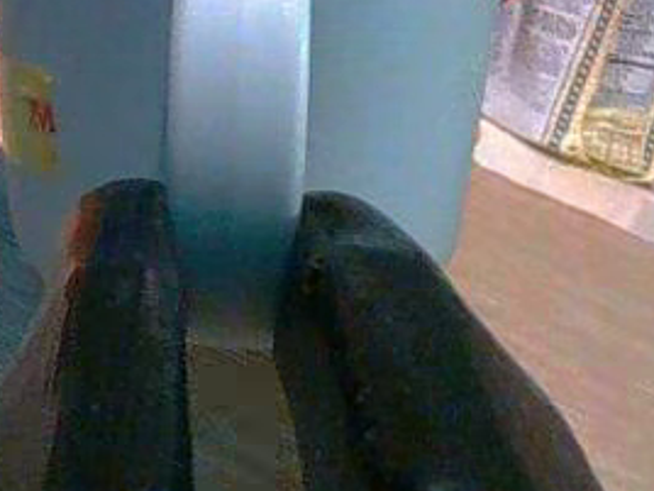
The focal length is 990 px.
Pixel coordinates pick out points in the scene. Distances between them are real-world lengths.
Straight-line distance, point column 538, row 436 to point column 601, row 120: 18 in.
Seen from the camera, point column 625, row 274 lies at a depth of 13 in.
Measured from the camera, point column 240, row 250 is 4 in away.
Point column 69, row 252 appears at a camera distance of 3 in.
